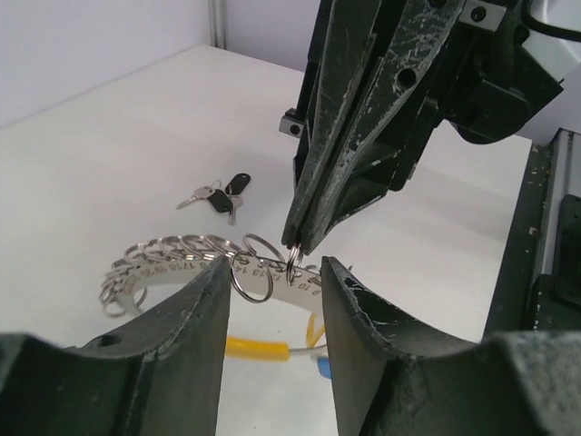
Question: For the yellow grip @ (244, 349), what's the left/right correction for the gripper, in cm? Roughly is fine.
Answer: left by 3 cm

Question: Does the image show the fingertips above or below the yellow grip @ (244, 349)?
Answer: above

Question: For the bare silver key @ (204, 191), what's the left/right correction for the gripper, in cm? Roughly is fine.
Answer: left by 9 cm

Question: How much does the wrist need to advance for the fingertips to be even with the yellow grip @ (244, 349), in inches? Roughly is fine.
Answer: around 2 in

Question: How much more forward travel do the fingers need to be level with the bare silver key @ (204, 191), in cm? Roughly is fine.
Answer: around 26 cm

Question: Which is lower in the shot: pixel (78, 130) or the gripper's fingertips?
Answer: the gripper's fingertips

